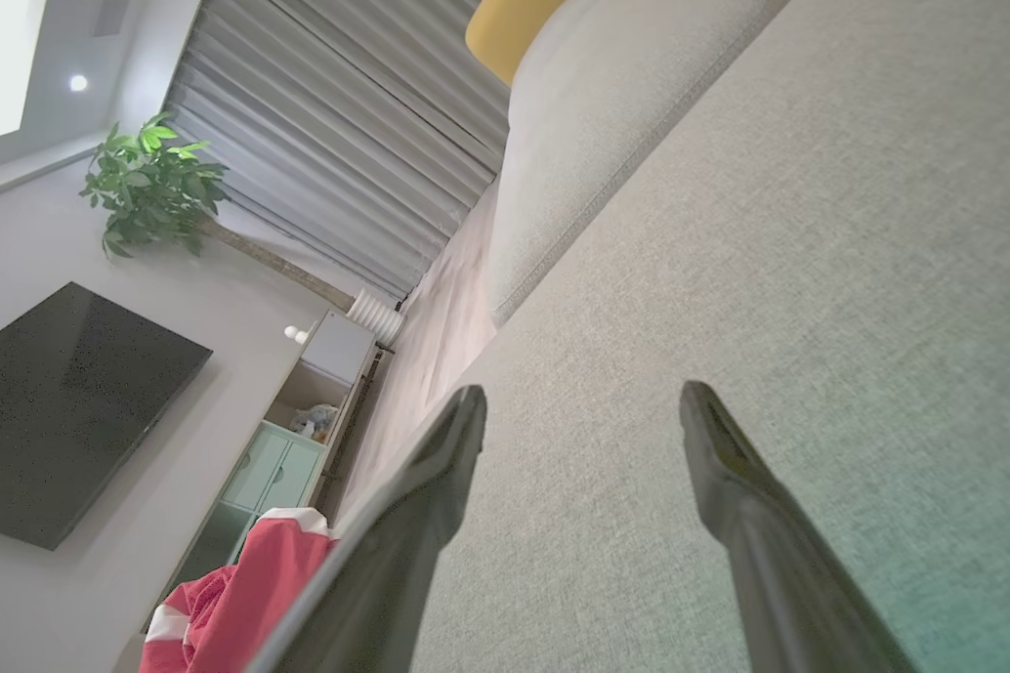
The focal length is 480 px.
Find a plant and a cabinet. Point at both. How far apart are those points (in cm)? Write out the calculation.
Plant: at (149, 179), depth ~ 265.3 cm
Cabinet: at (283, 458), depth ~ 221.0 cm
Offset in the image plane ~ 183.8 cm
Depth offset = 265.3 - 221.0 = 44.3 cm
Straight-line distance = sqrt(offset in the image plane**2 + depth offset**2) = sqrt(183.8**2 + 44.3**2) = 189.1 cm
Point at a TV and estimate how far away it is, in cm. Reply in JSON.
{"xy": [58, 409], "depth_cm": 192.9}
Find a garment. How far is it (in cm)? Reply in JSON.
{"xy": [234, 594], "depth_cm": 38.5}
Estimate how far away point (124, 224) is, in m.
2.66
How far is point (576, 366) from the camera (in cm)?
27.2
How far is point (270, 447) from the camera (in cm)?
220.2
